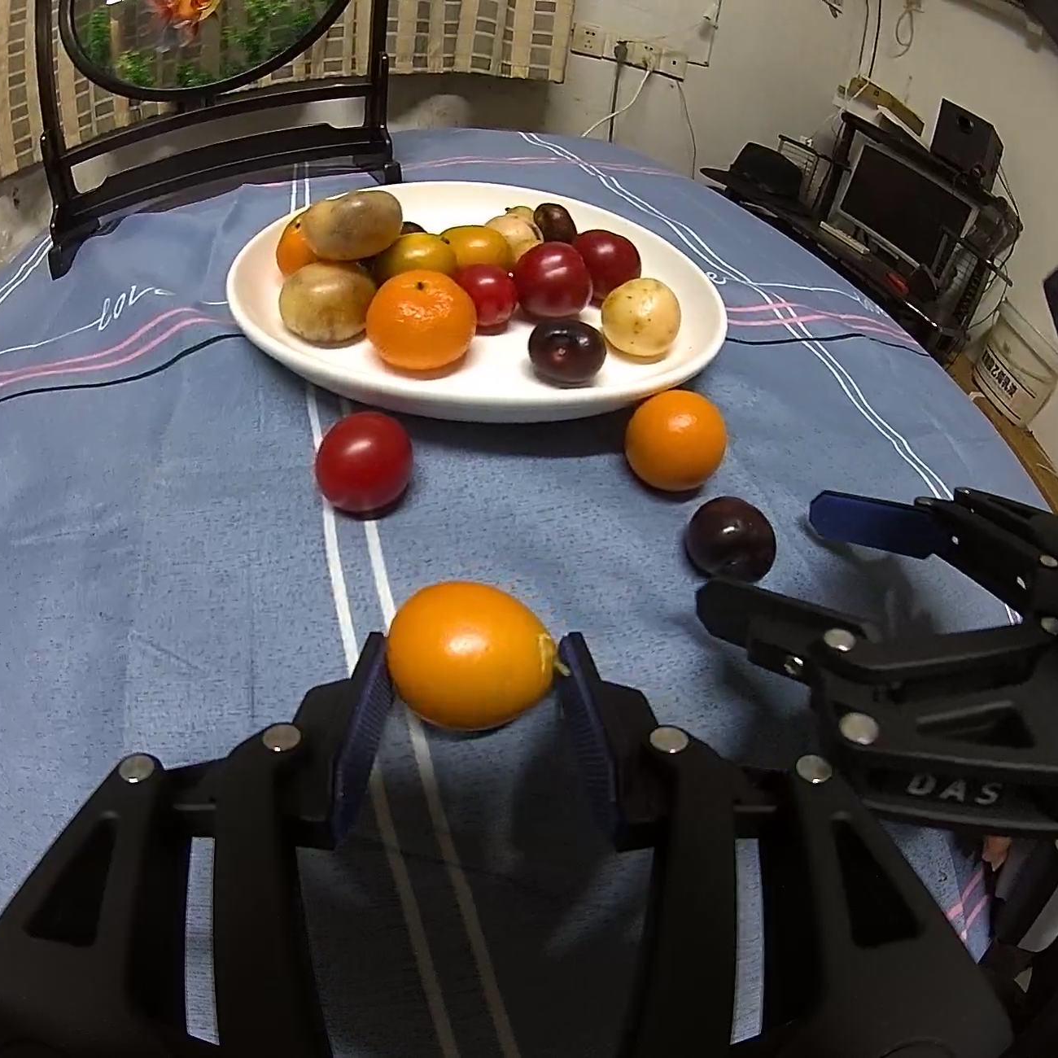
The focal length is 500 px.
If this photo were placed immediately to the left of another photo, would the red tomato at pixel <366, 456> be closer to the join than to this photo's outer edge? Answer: no
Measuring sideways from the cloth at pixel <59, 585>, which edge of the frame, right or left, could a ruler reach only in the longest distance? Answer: right
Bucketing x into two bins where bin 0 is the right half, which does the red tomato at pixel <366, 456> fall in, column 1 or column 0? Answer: column 1
